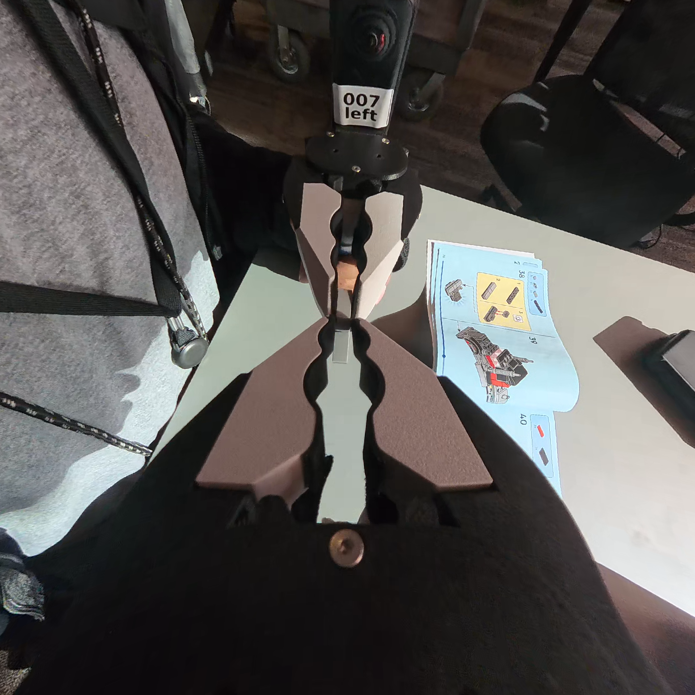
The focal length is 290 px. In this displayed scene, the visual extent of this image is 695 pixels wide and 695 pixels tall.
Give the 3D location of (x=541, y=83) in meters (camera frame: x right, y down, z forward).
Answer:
(0.540, -0.736, 0.813)

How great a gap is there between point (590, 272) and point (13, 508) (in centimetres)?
54.4

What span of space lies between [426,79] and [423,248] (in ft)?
5.111

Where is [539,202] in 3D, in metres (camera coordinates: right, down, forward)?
(0.504, -0.380, 0.766)

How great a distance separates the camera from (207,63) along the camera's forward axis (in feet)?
4.626

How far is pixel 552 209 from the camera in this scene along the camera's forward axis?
0.755m

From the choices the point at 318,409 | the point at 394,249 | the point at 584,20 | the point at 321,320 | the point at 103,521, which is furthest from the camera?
the point at 584,20

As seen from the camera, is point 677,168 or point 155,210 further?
point 677,168

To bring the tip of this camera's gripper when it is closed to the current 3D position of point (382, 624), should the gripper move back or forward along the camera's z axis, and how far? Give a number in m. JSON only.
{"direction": "back", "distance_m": 0.111}

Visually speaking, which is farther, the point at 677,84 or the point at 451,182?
the point at 451,182

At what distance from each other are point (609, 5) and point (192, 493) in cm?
350.1

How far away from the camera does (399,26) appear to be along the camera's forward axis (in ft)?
0.494

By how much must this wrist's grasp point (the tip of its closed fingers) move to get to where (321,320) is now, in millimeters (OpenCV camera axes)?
(-10, 3, -26)

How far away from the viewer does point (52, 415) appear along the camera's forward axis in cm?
15.8

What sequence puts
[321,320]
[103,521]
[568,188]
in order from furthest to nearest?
[568,188], [103,521], [321,320]

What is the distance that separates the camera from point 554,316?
316 millimetres

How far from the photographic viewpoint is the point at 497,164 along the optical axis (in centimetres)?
80.5

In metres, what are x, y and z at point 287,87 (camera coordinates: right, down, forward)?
(-0.307, -1.341, 1.503)

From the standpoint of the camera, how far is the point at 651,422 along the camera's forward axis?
28.8 cm

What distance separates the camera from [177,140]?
0.221m

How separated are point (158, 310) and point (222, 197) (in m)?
0.146

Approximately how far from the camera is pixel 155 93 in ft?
0.651

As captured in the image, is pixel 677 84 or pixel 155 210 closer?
pixel 155 210

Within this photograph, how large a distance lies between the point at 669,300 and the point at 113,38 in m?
0.537

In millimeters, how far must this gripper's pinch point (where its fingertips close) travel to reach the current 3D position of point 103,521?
274

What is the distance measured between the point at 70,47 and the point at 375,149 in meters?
0.164

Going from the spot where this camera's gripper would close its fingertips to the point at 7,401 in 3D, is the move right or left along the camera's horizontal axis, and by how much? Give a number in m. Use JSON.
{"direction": "left", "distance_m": 0.155}
